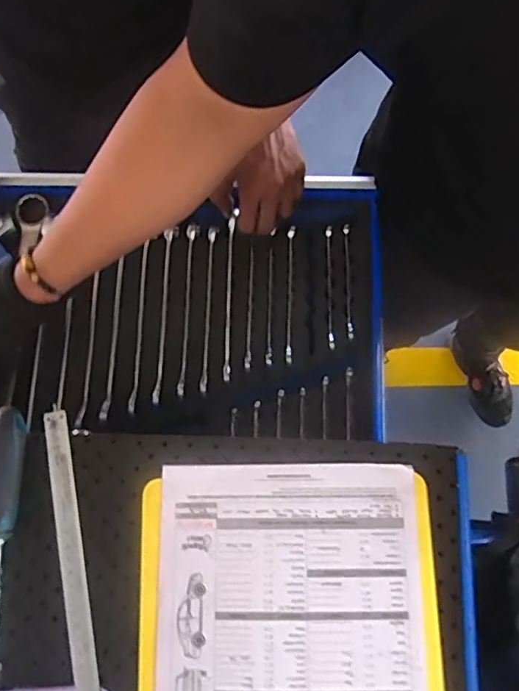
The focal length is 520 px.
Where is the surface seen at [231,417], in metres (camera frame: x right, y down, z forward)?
(-0.033, 0.083, 0.606)

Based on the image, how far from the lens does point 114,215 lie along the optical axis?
1.495ft

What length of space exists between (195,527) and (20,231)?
0.46 meters

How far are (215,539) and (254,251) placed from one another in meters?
0.34

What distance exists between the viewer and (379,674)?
409 mm

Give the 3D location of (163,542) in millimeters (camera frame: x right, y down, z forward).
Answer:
(-79, 164, 438)

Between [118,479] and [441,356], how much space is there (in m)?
1.14

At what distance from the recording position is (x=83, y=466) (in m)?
0.46

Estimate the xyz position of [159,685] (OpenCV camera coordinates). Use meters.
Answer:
(-0.078, 0.267, 0.419)

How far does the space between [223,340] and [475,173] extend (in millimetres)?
353

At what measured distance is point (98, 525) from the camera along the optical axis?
0.45m

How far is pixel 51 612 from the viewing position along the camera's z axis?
1.453ft

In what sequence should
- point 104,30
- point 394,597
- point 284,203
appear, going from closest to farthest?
point 394,597 < point 104,30 < point 284,203

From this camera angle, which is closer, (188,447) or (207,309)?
(188,447)

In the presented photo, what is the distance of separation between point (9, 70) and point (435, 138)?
53.8cm

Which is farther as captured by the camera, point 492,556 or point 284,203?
point 284,203

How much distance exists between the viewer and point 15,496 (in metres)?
0.43

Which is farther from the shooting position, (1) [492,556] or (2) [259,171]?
(2) [259,171]

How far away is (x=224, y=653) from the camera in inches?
16.41

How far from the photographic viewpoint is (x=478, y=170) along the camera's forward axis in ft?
1.91

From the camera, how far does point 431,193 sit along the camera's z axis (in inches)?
24.00

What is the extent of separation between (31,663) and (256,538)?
20.3 cm

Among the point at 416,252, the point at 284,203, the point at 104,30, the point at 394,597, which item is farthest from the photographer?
the point at 416,252
